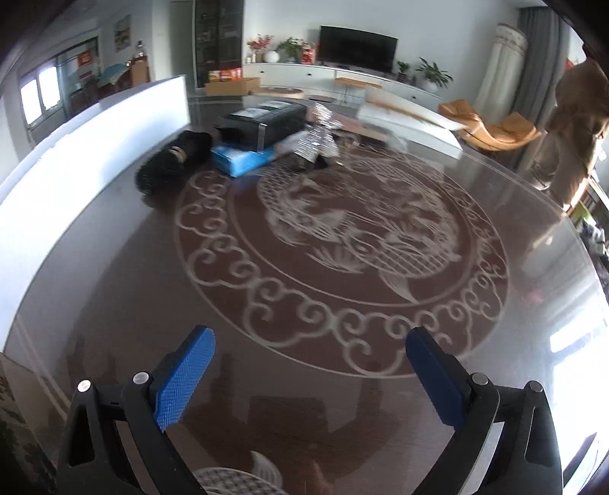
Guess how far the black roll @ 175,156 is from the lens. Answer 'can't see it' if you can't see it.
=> 20.5 cm
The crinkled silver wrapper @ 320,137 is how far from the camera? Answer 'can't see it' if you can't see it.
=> 21.7 cm
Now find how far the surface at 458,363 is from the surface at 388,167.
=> 26.2 cm
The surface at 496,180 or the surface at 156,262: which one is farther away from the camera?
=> The surface at 496,180
